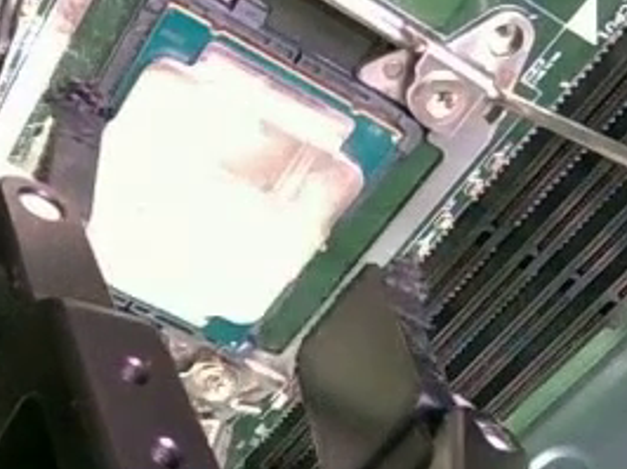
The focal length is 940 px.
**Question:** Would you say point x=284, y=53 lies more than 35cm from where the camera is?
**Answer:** no

